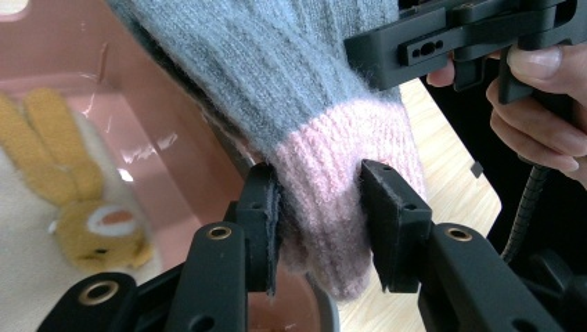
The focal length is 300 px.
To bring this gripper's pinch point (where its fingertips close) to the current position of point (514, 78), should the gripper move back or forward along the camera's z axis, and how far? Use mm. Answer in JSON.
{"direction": "forward", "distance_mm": 21}

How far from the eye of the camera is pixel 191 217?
0.23 metres

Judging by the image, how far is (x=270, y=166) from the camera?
93mm

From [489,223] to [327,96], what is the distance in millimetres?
537

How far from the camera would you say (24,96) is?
19.1 centimetres

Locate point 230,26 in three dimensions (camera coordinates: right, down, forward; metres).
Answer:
(-0.018, -0.040, 0.086)

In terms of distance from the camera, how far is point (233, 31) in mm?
86

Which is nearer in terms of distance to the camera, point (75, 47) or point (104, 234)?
point (104, 234)

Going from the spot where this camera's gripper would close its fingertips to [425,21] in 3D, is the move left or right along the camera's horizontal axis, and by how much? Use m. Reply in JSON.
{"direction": "right", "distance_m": 0.041}

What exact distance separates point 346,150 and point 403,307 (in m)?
0.29

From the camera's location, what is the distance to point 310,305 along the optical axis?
177 millimetres

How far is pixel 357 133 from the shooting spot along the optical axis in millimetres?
97

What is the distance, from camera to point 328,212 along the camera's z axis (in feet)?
0.28

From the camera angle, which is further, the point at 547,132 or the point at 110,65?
the point at 110,65

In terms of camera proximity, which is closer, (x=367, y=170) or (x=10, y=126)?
(x=367, y=170)

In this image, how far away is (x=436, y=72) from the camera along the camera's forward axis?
0.15m

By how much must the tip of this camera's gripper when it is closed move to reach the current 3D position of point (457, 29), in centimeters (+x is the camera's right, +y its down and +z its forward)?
(5.3, -6.0, 0.1)

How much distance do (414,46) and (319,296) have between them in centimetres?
13.8

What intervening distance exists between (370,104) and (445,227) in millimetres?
49

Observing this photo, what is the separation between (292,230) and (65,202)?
14.0 cm

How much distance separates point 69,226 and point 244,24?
136 mm

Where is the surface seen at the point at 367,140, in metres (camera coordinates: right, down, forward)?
(0.025, -0.009, 0.100)

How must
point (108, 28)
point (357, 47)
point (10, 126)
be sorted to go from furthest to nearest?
point (108, 28) → point (10, 126) → point (357, 47)

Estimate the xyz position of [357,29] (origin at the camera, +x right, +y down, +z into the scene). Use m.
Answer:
(0.026, -0.056, 0.123)

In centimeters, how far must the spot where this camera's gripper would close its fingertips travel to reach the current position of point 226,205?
10.9

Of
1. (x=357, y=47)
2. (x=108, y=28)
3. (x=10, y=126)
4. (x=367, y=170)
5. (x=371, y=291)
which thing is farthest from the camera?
(x=371, y=291)

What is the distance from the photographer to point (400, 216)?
71 mm
